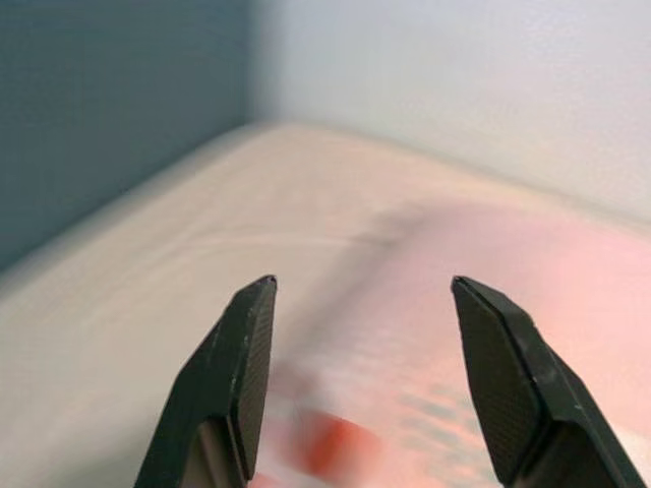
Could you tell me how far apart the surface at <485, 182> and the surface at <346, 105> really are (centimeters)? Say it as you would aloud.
thirty-one centimetres

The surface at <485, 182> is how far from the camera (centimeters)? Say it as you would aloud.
seventy-six centimetres

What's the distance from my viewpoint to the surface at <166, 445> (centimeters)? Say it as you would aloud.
six centimetres

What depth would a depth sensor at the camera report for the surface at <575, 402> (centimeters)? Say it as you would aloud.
seven centimetres

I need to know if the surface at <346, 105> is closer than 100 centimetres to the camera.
yes

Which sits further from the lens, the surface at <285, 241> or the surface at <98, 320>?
the surface at <285, 241>

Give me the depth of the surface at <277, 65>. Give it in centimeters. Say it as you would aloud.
seventy-eight centimetres

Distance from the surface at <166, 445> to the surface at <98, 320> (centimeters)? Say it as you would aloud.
forty-two centimetres

